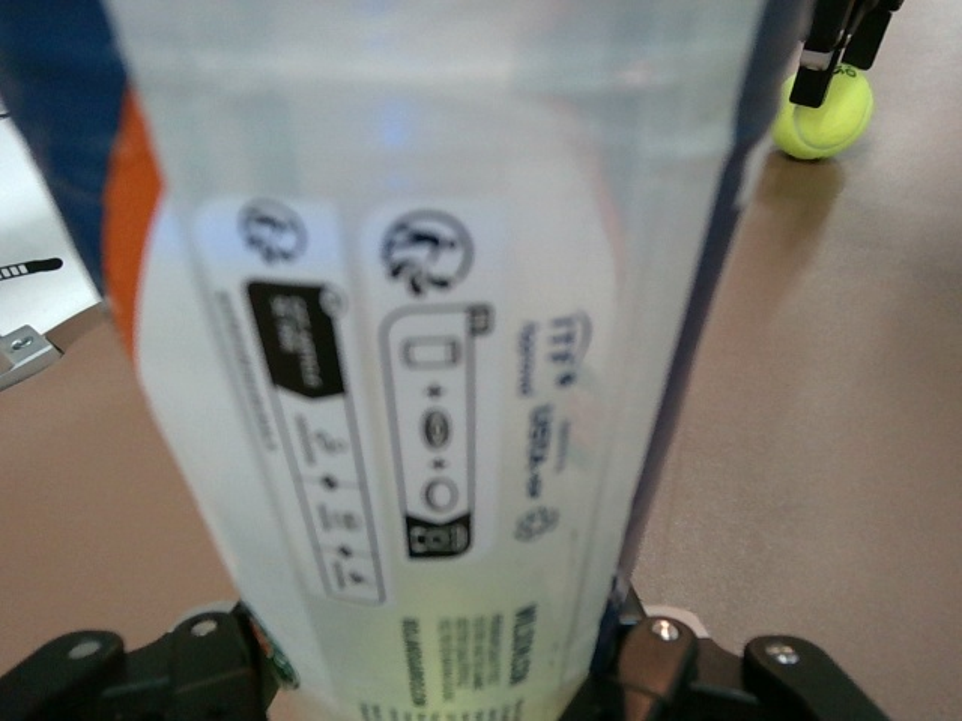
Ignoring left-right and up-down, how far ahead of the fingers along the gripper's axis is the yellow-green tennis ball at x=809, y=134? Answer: 26 cm
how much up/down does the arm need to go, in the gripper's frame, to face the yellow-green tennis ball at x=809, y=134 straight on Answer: up by 20 cm
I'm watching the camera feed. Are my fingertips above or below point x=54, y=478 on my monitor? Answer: below
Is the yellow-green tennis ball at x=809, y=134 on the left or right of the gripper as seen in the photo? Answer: right
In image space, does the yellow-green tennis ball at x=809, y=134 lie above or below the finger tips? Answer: above
